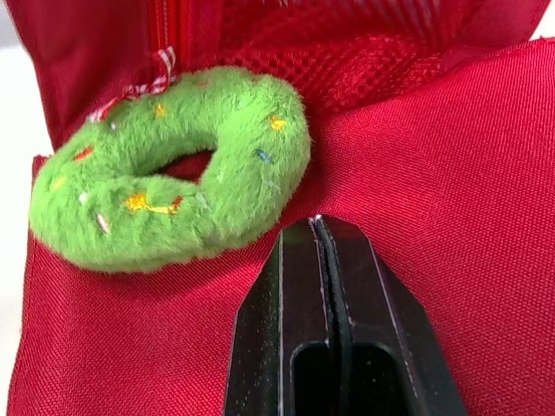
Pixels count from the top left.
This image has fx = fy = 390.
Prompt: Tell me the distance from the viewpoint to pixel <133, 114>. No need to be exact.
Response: Depth: 0.10 m.

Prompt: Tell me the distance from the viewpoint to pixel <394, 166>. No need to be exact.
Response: Depth: 0.11 m.

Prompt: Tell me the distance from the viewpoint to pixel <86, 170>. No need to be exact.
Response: Depth: 0.09 m.

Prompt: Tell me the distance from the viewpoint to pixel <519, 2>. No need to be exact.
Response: Depth: 0.12 m.

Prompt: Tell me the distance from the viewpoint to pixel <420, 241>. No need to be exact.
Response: Depth: 0.09 m.

